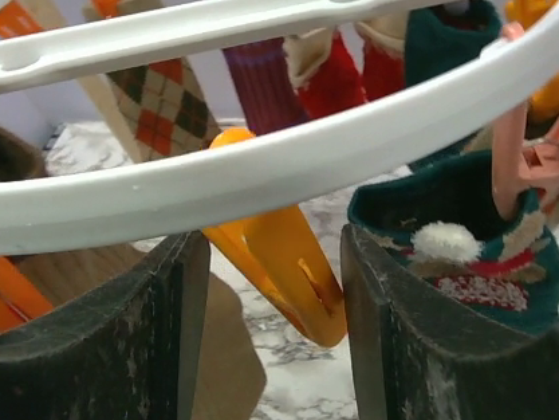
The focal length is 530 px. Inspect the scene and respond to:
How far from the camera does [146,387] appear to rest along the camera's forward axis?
0.091m

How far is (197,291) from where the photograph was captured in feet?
0.439

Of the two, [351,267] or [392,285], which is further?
[351,267]

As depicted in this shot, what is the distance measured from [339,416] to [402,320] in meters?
0.492

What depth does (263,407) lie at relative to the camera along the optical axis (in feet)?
1.837

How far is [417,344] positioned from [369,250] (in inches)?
2.07

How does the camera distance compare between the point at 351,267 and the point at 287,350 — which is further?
the point at 287,350

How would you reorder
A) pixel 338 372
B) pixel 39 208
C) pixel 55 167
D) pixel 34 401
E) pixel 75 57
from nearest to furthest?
pixel 34 401, pixel 39 208, pixel 75 57, pixel 338 372, pixel 55 167

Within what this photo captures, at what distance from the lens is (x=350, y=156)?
10.5 centimetres

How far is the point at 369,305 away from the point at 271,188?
0.092 feet

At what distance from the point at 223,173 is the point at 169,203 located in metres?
0.011

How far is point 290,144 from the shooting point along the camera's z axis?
0.098m

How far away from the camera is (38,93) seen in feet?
2.944

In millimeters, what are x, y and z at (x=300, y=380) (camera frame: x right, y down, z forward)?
(23, 178, 565)

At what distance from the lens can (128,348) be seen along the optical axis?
8.1 cm

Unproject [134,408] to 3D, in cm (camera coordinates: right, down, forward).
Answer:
(-2.2, 3.1, 8.4)

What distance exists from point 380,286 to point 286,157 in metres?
0.029

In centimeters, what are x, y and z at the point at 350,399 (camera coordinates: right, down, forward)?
(7.2, 19.0, 54.2)

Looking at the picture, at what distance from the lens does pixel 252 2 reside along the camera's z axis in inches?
6.14

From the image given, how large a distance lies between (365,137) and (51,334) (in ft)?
0.215

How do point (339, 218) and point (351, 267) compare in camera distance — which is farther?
point (339, 218)

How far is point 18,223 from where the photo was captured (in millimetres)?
93

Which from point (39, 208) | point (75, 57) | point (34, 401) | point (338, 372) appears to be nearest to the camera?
point (34, 401)
